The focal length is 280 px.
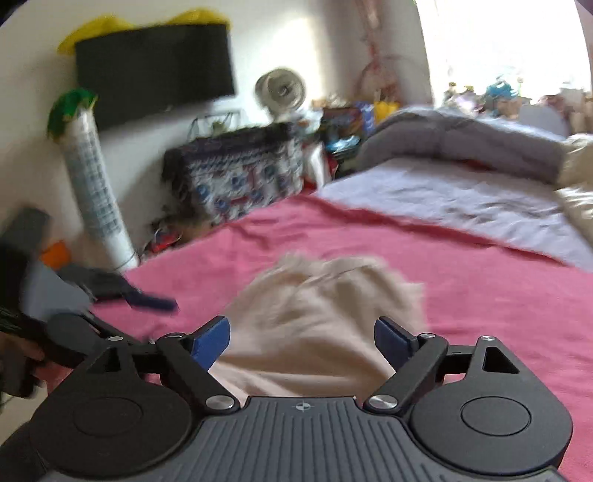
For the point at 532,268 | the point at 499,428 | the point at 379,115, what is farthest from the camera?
the point at 379,115

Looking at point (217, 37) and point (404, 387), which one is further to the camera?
point (217, 37)

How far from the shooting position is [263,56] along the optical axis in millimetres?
1461

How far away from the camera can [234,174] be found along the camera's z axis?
1.325m

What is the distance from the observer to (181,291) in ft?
1.065

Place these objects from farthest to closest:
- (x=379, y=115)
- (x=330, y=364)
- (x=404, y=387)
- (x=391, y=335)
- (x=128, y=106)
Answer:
(x=379, y=115), (x=128, y=106), (x=330, y=364), (x=391, y=335), (x=404, y=387)

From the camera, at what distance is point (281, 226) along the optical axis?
0.457 meters

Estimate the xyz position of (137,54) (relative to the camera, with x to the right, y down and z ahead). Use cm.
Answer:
(-79.2, -96.1, 86.3)

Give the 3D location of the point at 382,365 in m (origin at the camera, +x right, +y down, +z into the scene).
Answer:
(0.057, 0.079, 0.182)

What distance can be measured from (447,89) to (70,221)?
312.8cm

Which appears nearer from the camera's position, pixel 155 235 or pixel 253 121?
pixel 155 235

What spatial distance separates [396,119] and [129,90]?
1180mm

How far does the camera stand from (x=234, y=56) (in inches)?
52.04

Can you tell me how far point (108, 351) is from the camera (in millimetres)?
70

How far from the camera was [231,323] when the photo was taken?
0.246 m

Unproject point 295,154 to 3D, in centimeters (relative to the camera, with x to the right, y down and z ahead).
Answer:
(-4.6, -59.0, 152.8)

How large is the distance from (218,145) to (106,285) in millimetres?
1174

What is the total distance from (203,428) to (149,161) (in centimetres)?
146.4

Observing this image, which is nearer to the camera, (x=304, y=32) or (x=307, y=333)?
(x=307, y=333)

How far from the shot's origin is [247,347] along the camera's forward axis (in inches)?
8.97

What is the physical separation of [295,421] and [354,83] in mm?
2718

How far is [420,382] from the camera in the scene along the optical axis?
0.210ft

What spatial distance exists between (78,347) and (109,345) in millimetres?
106
